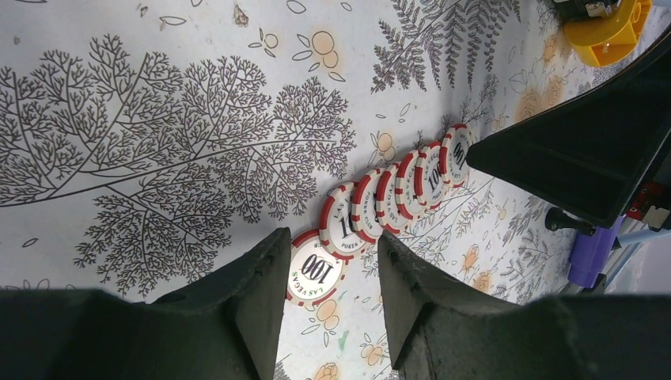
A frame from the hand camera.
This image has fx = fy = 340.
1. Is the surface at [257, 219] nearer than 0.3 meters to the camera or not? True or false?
true
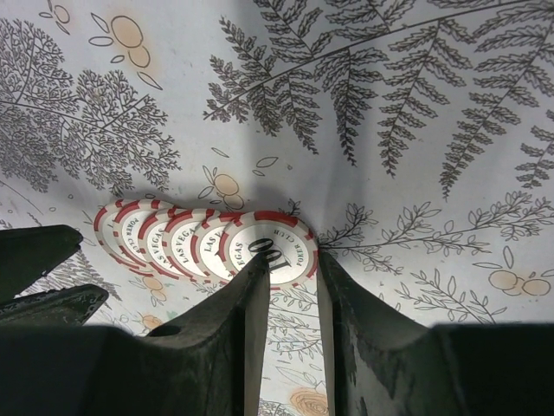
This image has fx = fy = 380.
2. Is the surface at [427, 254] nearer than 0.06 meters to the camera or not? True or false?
false
